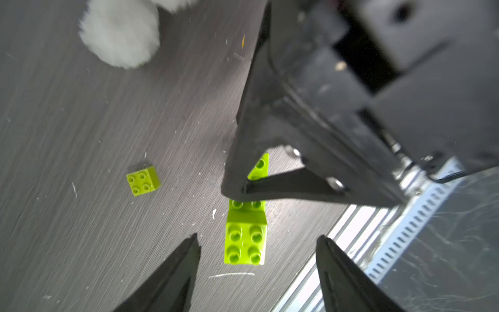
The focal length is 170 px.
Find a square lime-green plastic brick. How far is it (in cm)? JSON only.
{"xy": [247, 222], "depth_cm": 12.7}
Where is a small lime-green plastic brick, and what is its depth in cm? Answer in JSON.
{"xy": [144, 183], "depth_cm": 24.9}
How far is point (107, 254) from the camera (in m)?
0.283
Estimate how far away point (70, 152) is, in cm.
25.9
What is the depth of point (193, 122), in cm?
26.0
